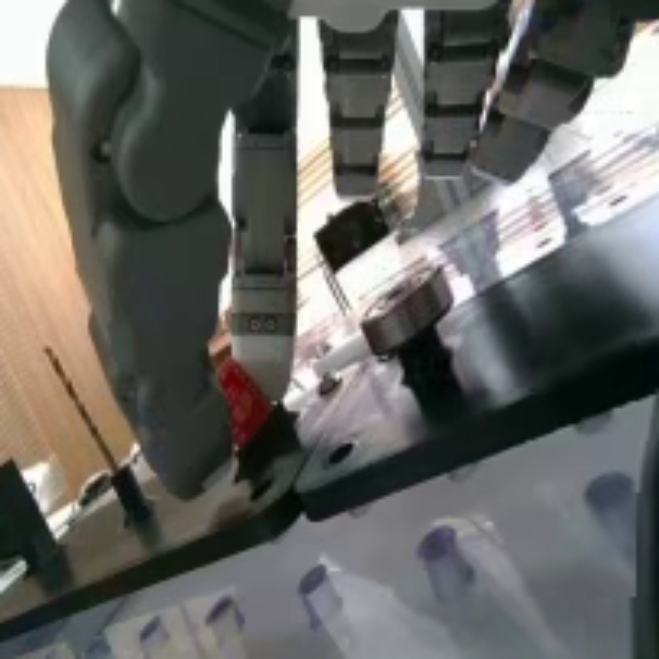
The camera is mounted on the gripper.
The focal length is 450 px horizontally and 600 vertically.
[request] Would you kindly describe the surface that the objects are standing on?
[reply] They are on dark, smooth plates with holes in them, set above a pale panel with rows of round pegs or holes.
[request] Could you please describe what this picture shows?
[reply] A dark grey robotic hand reaches down and holds a small red and black object over a dark plate, with a round metal piece and a thin drill-bit-like rod standing nearby.
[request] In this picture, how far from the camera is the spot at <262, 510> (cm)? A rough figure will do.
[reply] 11
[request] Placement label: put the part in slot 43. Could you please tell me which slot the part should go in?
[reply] Slot 43
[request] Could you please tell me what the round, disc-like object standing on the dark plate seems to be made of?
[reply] Shiny metal
